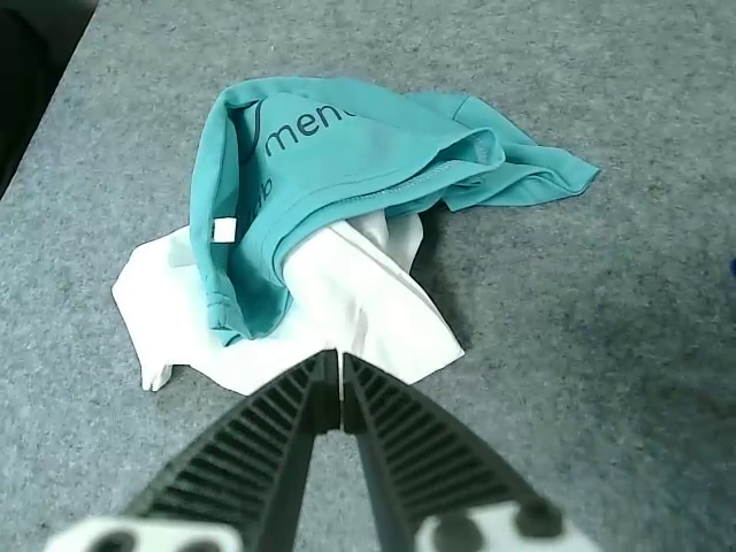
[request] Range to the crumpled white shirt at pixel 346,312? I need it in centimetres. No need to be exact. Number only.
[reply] 28
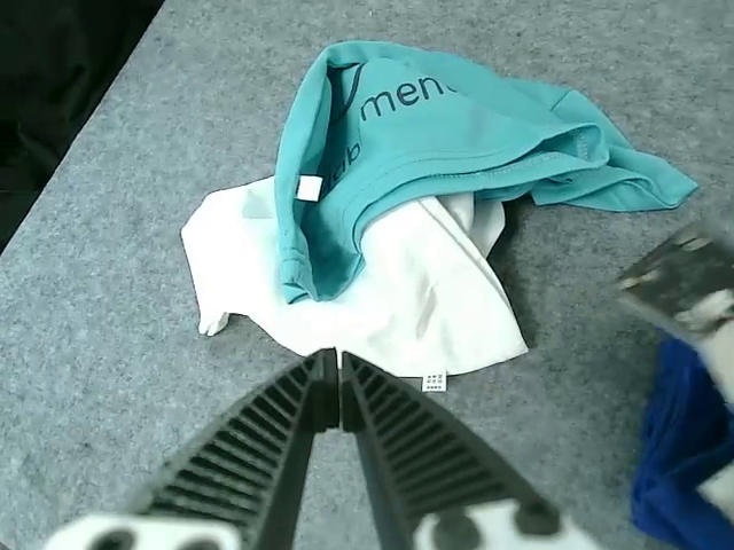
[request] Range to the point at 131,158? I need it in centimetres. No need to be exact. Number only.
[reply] 42
